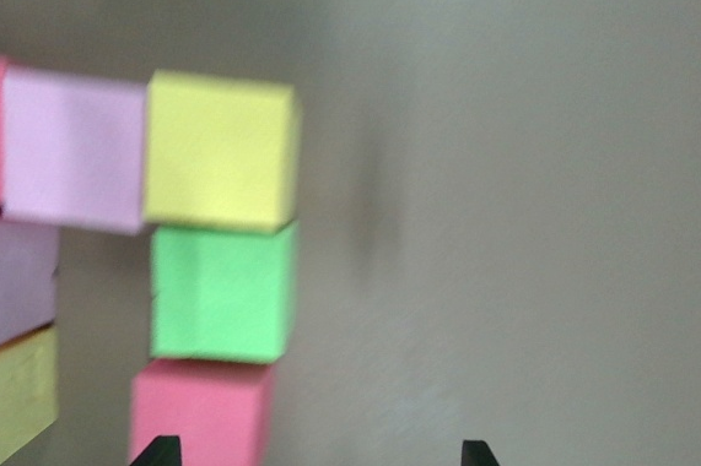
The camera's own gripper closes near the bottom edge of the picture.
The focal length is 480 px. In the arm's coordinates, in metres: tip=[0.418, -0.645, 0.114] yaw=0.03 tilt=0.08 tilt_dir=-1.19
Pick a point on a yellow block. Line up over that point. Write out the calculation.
Yellow block: pixel (6, 384)
Where the gripper would land: (329, 356)
Gap right in the image ~ -0.163 m
Gap up in the image ~ 0.003 m
Image right, in the arm's axes = (cos(yaw), sin(yaw)) = (cos(0.03), sin(0.03)) = (1.000, 0.030)
Image up, in the arm's axes = (-sin(yaw), cos(yaw)) = (-0.030, 1.000)
Move = gap right * image right + gap up * image up = -0.163 * (1.000, 0.030) + 0.003 * (-0.030, 1.000) = (-0.163, -0.002) m
Target = tip + move = (0.418, -0.645) + (-0.163, -0.002) = (0.255, -0.647) m
Length of the move = sqrt((-0.163)**2 + (-0.002)**2) = 0.163 m
Lined up before moving (within 0.02 m)? 0.163 >= 0.02, so no
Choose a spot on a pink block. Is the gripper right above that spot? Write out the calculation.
Pink block: pixel (210, 402)
Where the gripper would land: (329, 356)
Gap right in the image ~ -0.055 m
Gap up in the image ~ -0.001 m
Image right, in the arm's axes = (cos(yaw), sin(yaw)) = (cos(0.03), sin(0.03)) = (1.000, 0.030)
Image up, in the arm's axes = (-sin(yaw), cos(yaw)) = (-0.030, 1.000)
Move = gap right * image right + gap up * image up = -0.055 * (1.000, 0.030) + (-0.001) * (-0.030, 1.000) = (-0.055, -0.003) m
Target = tip + move = (0.418, -0.645) + (-0.055, -0.003) = (0.363, -0.648) m
Length of the move = sqrt((-0.055)**2 + (-0.003)**2) = 0.055 m
Lined up (within 0.02 m)? 0.055 >= 0.02, so no
